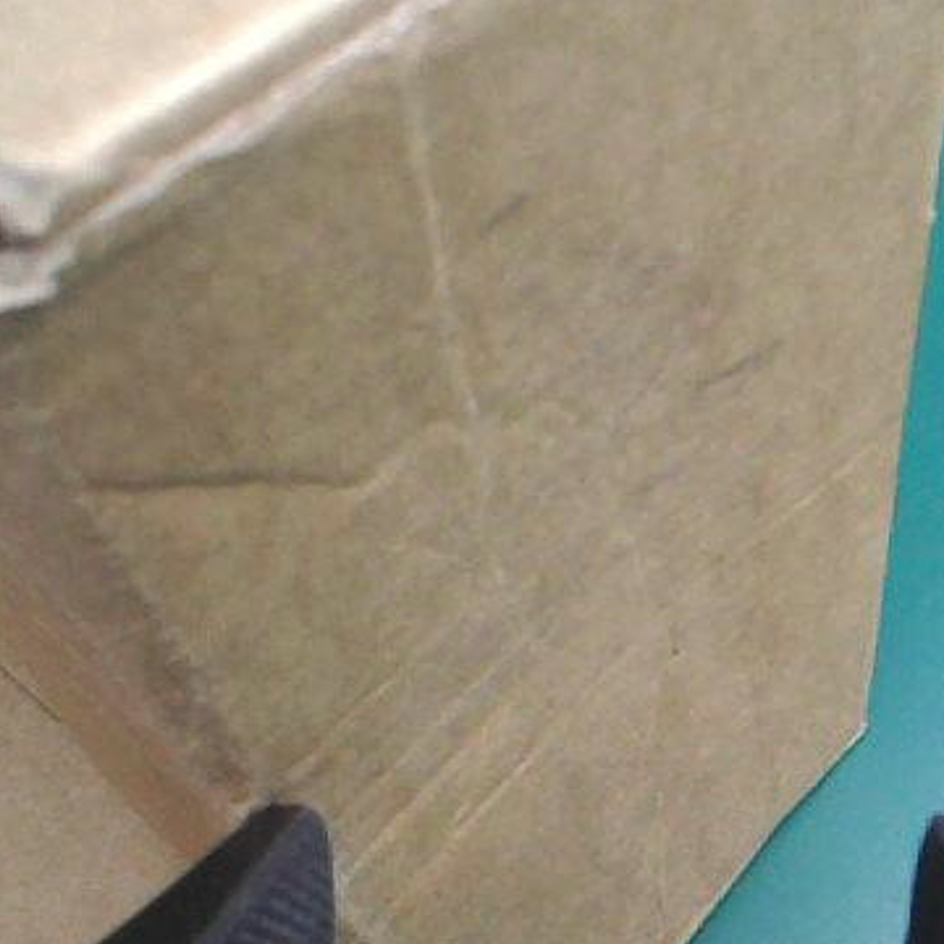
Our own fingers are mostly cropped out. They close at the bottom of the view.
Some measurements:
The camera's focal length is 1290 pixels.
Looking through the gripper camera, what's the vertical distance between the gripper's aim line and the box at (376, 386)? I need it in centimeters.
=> up 5.1 centimetres
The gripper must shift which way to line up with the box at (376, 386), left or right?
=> left
